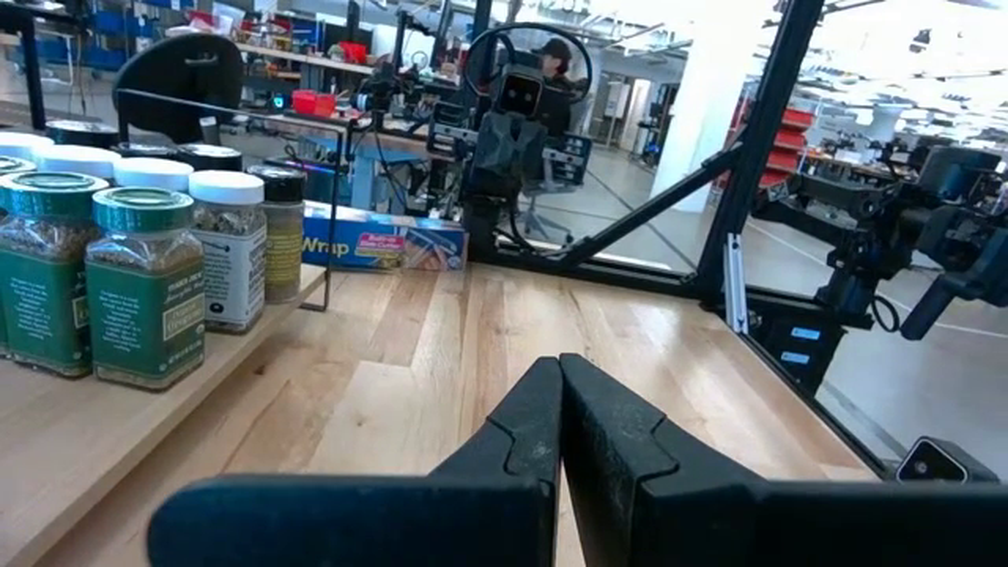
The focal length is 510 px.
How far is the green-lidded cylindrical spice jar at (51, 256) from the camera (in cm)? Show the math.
Actual size ≈ 11.1 cm
Edge pixels: (47, 370), (54, 173)
Size in pixels = √((54 - 47)² + (370 - 173)²) = 197 px
Distance from the camera = focal length × actual size / size in pixels = 510 × 11.1 / 197 = 28.7 cm
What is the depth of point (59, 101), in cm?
378.3
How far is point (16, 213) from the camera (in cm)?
26.2
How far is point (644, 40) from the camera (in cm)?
439.4
